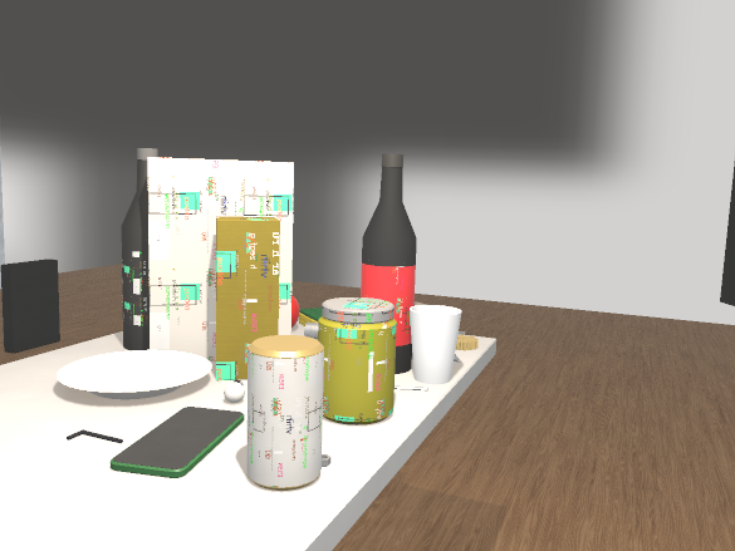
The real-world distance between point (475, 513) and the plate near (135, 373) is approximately 52.5 inches.
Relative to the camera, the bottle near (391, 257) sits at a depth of 34.4 inches.
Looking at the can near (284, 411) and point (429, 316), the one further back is point (429, 316).
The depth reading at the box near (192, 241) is 35.6 inches.
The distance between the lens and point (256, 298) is 33.1 inches.
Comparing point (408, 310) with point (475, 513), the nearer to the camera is point (408, 310).
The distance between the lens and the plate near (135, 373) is 33.6 inches.
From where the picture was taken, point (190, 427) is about 26.2 inches away.
